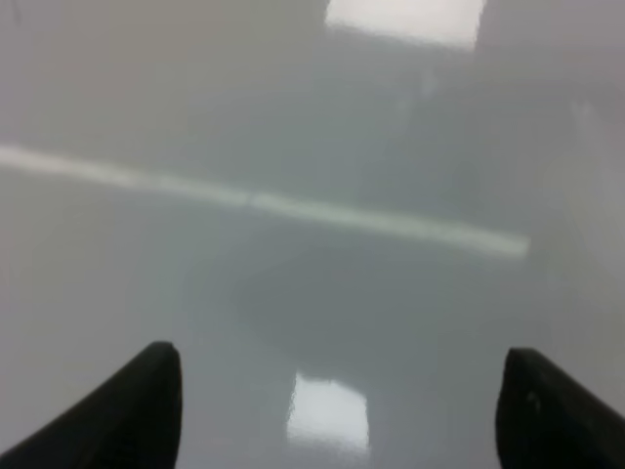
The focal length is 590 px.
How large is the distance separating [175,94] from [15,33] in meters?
0.08

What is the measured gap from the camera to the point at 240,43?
0.26 m

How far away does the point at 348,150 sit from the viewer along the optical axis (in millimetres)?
253

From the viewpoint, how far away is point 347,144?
253 millimetres

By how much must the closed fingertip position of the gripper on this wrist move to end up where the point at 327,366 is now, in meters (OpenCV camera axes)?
(0.001, 0.026, 0.136)

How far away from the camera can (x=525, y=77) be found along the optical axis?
0.799 feet

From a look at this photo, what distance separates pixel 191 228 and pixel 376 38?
0.11 m

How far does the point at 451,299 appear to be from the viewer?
0.825 feet

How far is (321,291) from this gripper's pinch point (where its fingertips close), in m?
0.13

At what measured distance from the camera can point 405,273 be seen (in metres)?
0.25

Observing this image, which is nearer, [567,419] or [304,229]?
[567,419]

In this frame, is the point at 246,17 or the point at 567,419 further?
the point at 246,17

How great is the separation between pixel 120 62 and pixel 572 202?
202 millimetres

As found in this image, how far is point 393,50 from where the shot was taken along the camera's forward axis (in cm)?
24.9

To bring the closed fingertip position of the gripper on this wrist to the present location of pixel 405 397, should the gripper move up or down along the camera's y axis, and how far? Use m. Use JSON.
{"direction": "down", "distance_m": 0.038}

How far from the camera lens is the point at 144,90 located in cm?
26.2

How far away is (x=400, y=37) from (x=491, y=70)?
0.04 m

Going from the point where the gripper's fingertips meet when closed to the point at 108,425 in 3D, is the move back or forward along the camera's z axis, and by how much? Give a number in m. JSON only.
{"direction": "back", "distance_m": 0.034}

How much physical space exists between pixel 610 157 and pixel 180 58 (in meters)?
0.18

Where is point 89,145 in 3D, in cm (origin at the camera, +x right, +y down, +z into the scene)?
(-10.2, -4.2, 26.7)

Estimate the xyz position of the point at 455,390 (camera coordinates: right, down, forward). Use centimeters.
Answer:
(5.8, 6.4, 25.1)

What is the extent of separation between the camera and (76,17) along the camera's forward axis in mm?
267

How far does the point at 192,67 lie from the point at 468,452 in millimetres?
201

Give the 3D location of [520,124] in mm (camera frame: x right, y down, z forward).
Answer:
(83, -47, 245)
